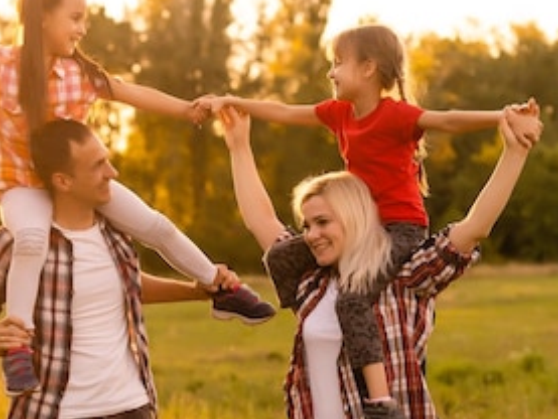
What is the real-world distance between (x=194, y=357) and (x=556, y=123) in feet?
143

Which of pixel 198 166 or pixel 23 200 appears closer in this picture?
pixel 23 200

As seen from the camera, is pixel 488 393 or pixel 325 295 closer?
pixel 325 295

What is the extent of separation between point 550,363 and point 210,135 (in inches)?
1426

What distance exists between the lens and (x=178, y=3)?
5327 cm

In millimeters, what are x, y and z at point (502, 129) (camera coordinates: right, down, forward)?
(654, -233, 4461)

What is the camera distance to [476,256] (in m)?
4.71

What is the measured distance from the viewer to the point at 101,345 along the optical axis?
4.80 meters

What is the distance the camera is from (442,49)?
64.2 m

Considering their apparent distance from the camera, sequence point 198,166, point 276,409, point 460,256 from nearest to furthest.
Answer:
point 460,256, point 276,409, point 198,166

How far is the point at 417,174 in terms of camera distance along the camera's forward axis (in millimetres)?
4991

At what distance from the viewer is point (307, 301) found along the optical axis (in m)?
4.79

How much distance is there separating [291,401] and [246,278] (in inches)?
1532

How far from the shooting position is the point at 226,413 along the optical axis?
45.7 feet

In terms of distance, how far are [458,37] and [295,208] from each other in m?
64.3

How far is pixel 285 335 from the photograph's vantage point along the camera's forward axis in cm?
2599

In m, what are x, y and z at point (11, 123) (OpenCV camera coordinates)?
(-0.89, -0.28, 4.99)

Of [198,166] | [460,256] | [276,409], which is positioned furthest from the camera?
[198,166]

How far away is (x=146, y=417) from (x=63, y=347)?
0.37m

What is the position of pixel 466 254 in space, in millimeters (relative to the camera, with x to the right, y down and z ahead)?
(568, 138, 4608)

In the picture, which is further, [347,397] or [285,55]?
[285,55]

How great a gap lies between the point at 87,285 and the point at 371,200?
949mm

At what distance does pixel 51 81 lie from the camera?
5033 mm
